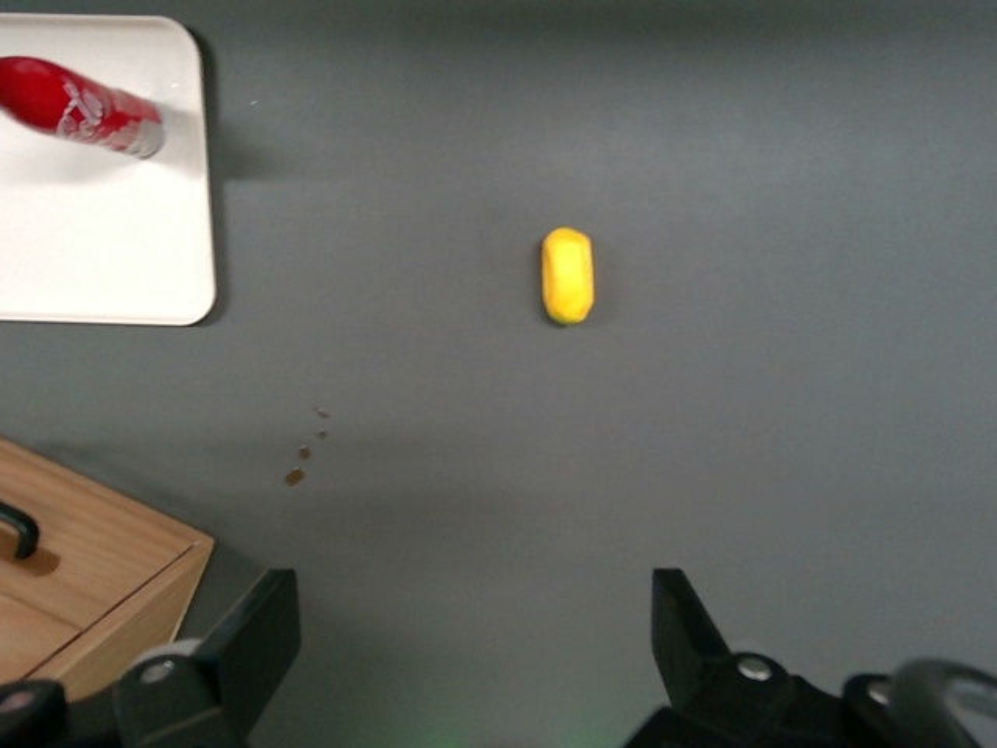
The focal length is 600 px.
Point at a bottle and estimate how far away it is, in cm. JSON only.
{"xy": [64, 105], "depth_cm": 43.2}
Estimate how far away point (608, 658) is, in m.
0.630
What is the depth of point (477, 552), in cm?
61.1
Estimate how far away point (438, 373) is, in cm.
57.8
